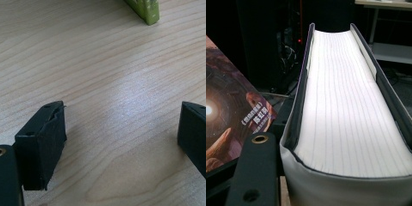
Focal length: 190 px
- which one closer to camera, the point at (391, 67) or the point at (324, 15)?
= point at (324, 15)
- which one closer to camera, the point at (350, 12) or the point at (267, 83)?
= point at (350, 12)
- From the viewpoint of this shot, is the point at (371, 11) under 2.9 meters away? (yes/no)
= yes
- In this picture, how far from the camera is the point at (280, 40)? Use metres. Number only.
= 1.59
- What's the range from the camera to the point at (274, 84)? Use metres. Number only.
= 1.55
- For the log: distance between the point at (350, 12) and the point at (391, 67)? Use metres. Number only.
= 0.91
